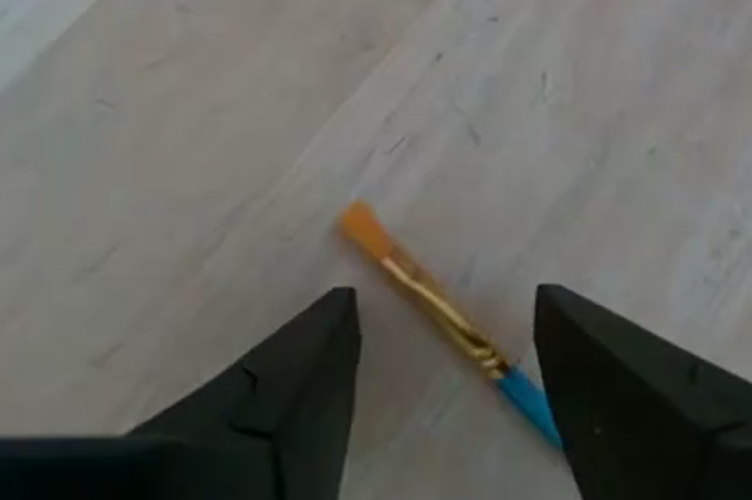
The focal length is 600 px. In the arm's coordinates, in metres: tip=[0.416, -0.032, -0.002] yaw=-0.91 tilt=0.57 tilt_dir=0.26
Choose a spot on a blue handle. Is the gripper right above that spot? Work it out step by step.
Blue handle: at (517, 386)
Going straight down, the gripper lands at: (437, 305)
Gap right in the picture ≈ 0.016 m
Gap up in the picture ≈ -0.016 m
Picture right, in the arm's axes = (cos(yaw), sin(yaw)) = (cos(-0.91), sin(-0.91)) = (0.614, -0.790)
Picture up, in the arm's axes = (-sin(yaw), cos(yaw)) = (0.790, 0.614)
Move = gap right × picture right + gap up × picture up = 0.016 × (0.614, -0.790) + (-0.016) × (0.790, 0.614) = (-0.003, -0.022) m
Goal = tip + move = (0.416, -0.032) + (-0.003, -0.022) = (0.413, -0.054) m
Distance to move = √((-0.003)² + (-0.022)²) = 0.022 m
Lined up (within 0.02 m)? 0.022 ≥ 0.02, so no
